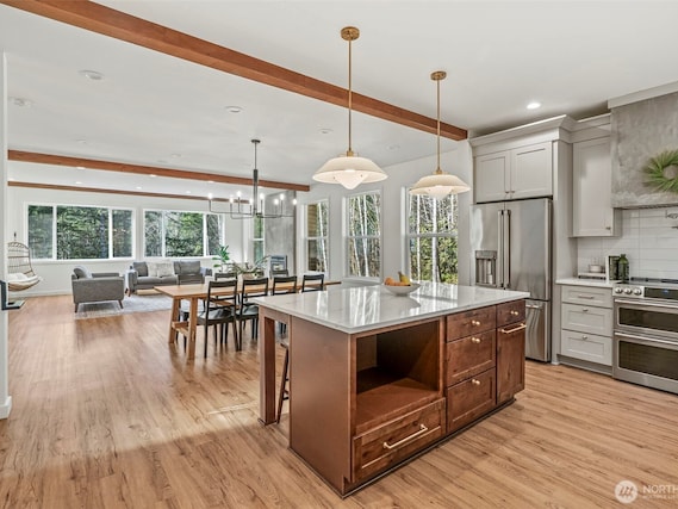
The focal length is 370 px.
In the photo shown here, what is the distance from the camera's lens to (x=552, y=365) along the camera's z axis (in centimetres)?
396

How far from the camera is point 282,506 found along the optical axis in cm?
184

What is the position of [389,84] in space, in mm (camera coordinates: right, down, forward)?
(444, -1508, 3298)

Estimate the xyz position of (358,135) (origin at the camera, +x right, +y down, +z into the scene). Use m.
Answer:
(0.25, -1.52, 4.77)

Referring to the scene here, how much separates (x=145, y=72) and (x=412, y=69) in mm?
2173

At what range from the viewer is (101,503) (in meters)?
1.86

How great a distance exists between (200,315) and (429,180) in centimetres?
335

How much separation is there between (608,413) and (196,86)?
4313mm

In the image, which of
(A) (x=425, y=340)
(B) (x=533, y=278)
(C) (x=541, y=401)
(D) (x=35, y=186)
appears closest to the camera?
(A) (x=425, y=340)

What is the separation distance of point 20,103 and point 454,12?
13.5ft

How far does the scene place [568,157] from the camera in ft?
13.2

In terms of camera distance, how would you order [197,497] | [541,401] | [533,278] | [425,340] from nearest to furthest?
[197,497] → [425,340] → [541,401] → [533,278]

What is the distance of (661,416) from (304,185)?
23.1ft

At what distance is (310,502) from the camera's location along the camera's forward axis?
73.4 inches

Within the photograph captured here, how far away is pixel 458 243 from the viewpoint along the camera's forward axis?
4865mm

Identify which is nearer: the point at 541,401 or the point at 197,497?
the point at 197,497

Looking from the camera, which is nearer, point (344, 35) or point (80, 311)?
point (344, 35)

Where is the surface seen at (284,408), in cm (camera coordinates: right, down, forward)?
(-44, 122, 298)

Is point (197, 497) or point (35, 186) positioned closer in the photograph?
point (197, 497)

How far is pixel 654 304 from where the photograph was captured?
10.6 ft

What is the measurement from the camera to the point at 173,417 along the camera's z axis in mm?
2800

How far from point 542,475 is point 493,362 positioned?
77 centimetres

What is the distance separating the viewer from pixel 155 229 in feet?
35.5
